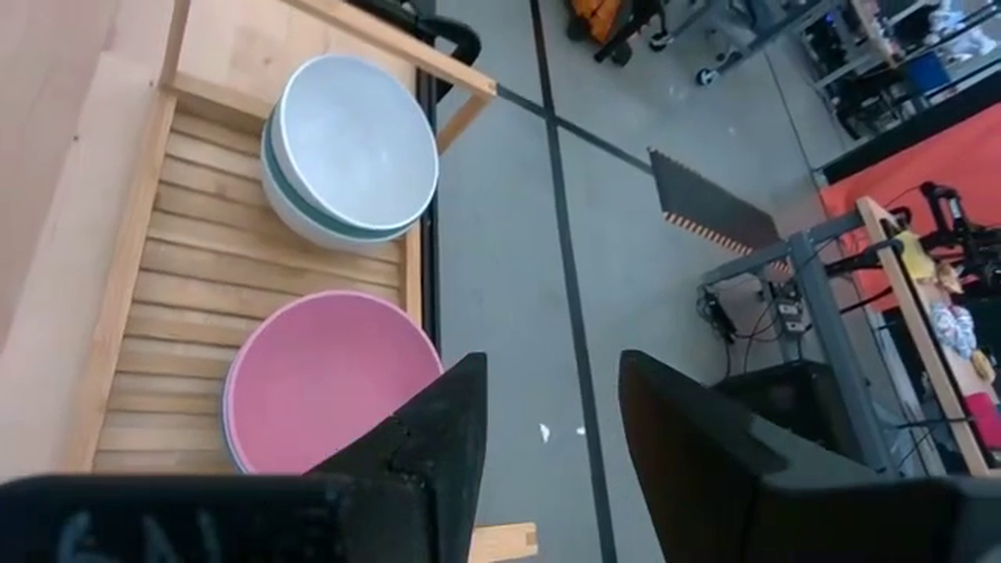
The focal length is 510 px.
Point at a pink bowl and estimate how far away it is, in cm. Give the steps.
Pixel: (335, 362)
Opposite edges: (228, 440), (402, 313)
Size in the image = √((402 − 228)² + (440 − 313)²) = 215 px
Real size ≈ 14.3 cm
Distance = focal length × real size / size in the image = 510 × 14.3 / 215 = 33.9 cm
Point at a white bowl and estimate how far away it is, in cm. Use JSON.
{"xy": [352, 141], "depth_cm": 44.2}
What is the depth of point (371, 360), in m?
0.384
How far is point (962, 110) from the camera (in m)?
3.408
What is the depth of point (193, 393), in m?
0.377
